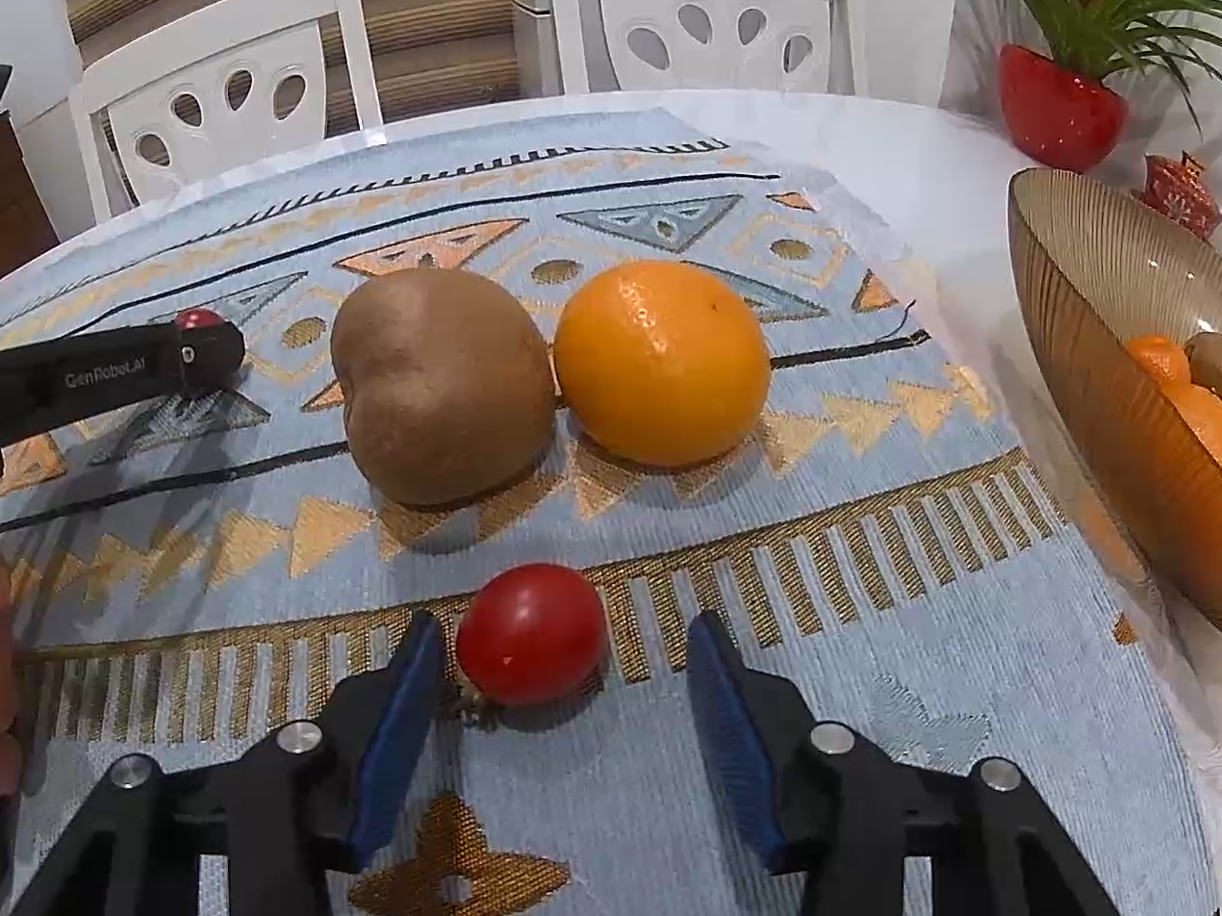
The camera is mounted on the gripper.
(1) Give the depth of the brown kiwi relative to the camera. No need to be exact. Spell it out.
Solution: thirteen centimetres
(2) Give the depth of the orange relative to the camera. No need to be exact. Spell it out.
Solution: thirteen centimetres
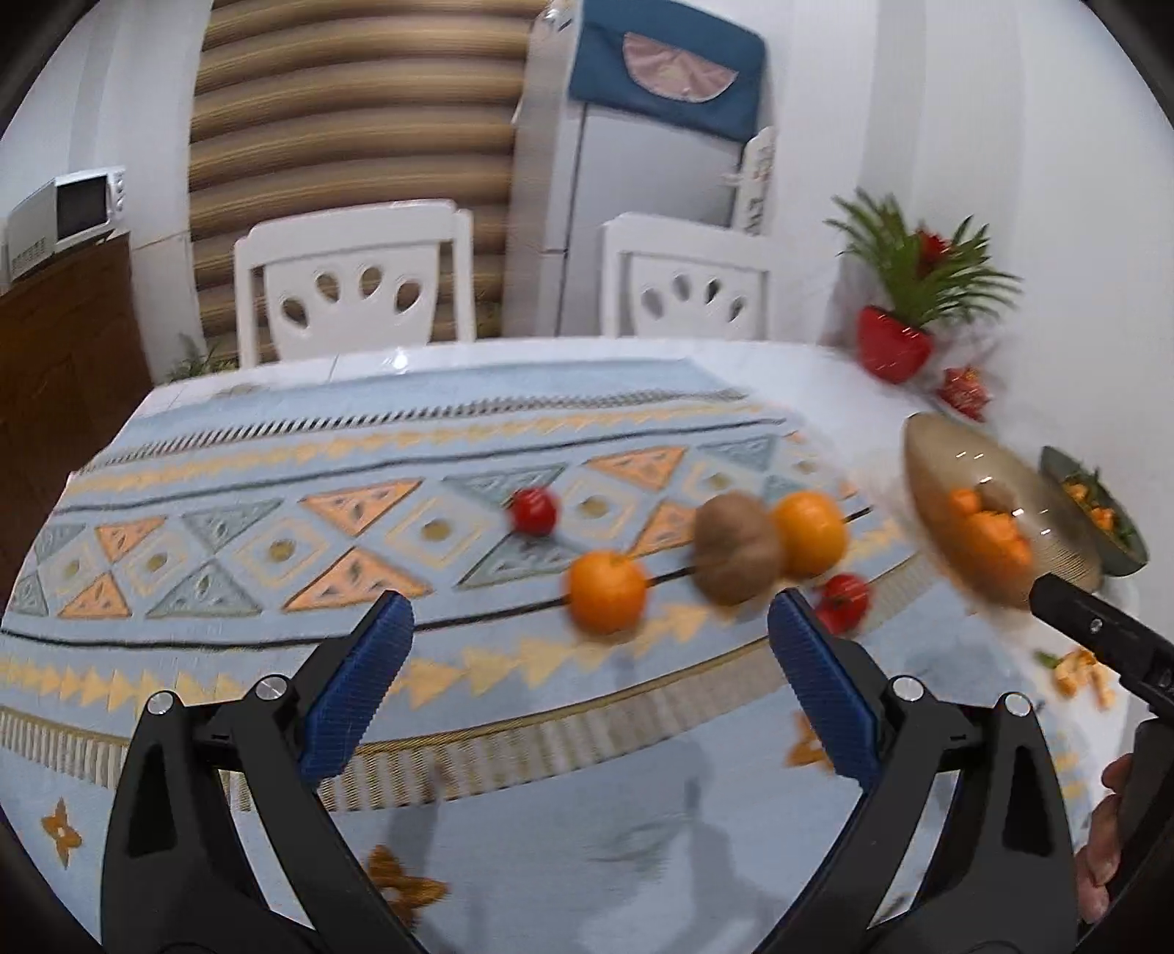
(3) Give the depth of the mandarin relative to the camera. No need to be exact. Spell it out.
Solution: twenty-one centimetres
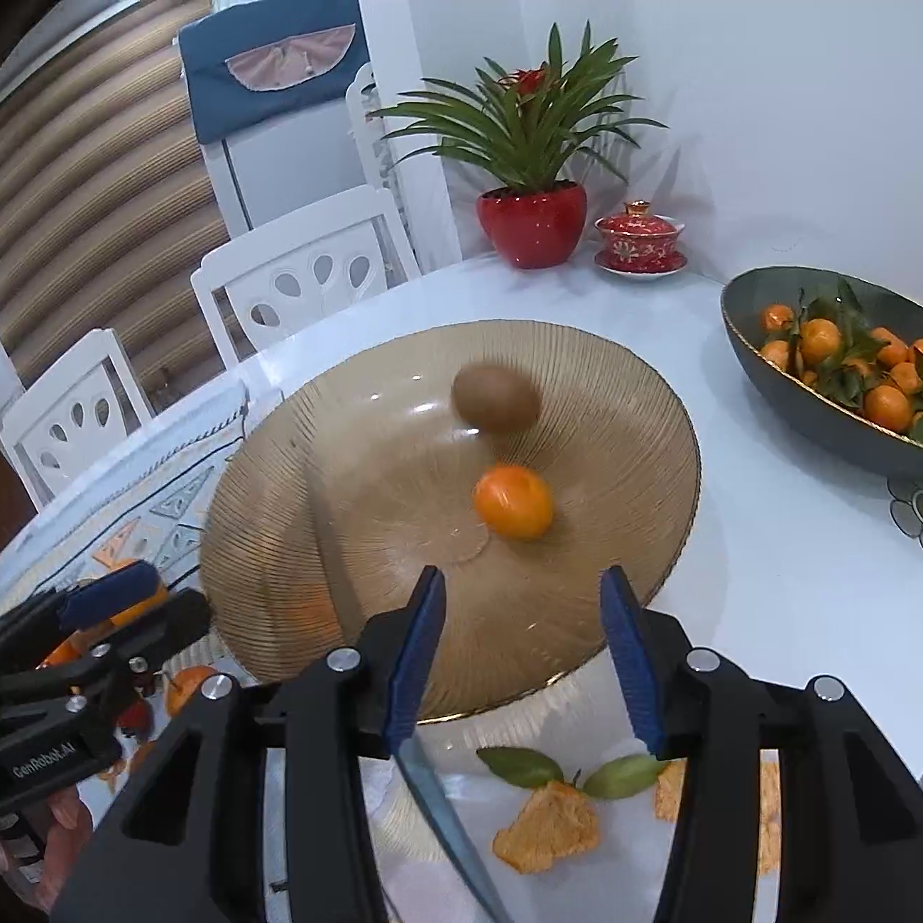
(4) Give the depth of the delivered orange relative to the camera. No need to be exact. Spell it out.
Solution: twenty-three centimetres
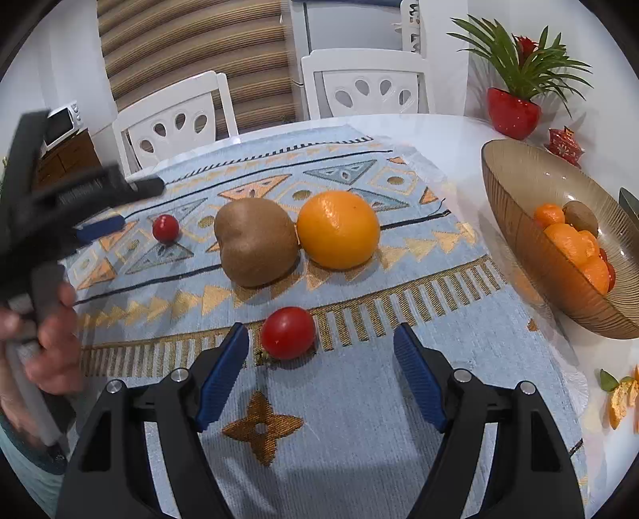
(5) Give the depth of the bench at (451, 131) relative to the camera. No need to be exact. Spell it out.
Solution: forty centimetres
